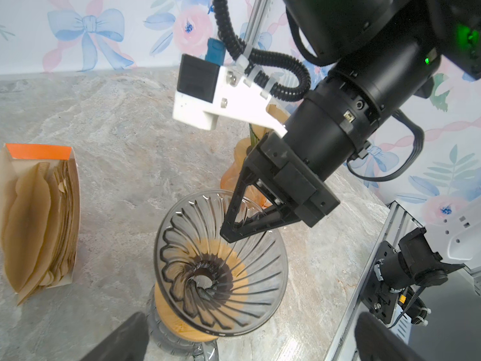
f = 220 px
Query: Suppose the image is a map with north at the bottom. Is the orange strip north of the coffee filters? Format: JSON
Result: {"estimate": "no"}
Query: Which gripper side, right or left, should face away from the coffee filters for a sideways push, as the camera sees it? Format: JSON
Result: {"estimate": "right"}
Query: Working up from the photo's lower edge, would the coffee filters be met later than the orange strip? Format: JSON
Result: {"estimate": "no"}
